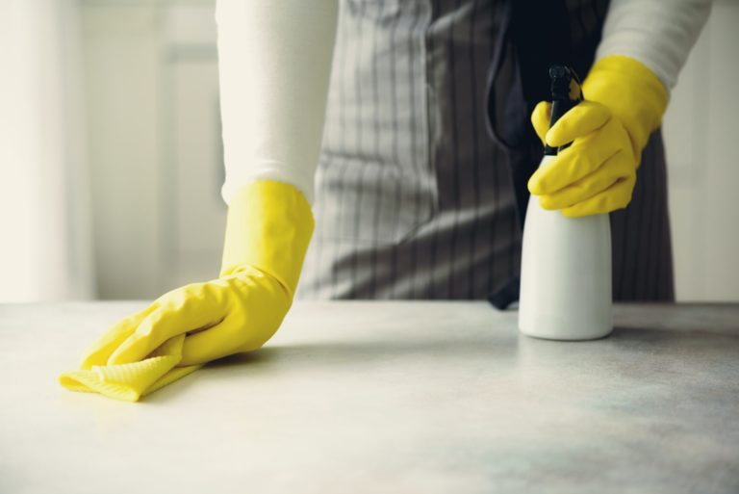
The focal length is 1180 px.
* **width across the spray bottle nozzle (mm):** 27
* **the white spray bottle located at (565, 256) width (real) (mm):** 80
* **the spray bottle nozzle camera distance (mm):** 1062
